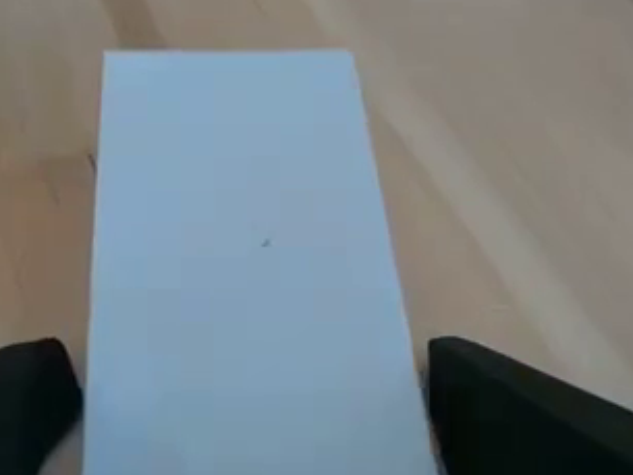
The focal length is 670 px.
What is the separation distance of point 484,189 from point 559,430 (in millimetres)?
52

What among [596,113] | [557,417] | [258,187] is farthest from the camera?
[596,113]

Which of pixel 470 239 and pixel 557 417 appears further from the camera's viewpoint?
pixel 470 239

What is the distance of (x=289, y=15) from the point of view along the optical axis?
139 mm

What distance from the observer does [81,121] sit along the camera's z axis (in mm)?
115

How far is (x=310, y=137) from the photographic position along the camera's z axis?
111 millimetres

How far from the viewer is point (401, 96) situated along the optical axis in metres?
0.130

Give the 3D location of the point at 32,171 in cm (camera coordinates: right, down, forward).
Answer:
(-4.8, -1.1, 10.8)

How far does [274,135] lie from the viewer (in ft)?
0.360

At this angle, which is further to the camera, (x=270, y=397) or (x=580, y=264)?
(x=580, y=264)

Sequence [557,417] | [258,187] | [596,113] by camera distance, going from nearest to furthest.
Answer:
[557,417] → [258,187] → [596,113]

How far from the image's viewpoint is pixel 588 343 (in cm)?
11.5

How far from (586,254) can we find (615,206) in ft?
0.040

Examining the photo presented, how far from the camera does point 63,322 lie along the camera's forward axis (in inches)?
3.71

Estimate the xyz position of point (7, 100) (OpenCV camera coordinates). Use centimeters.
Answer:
(-5.6, -2.5, 11.7)

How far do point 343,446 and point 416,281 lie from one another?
32 millimetres

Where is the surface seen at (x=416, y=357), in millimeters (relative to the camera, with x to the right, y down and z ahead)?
(14, 18, 106)

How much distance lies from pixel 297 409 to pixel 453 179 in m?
0.054

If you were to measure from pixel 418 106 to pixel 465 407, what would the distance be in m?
0.057

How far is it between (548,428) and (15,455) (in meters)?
0.065

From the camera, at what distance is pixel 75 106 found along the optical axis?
118 mm

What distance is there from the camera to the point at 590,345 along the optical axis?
11.5cm

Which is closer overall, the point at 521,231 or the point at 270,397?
the point at 270,397
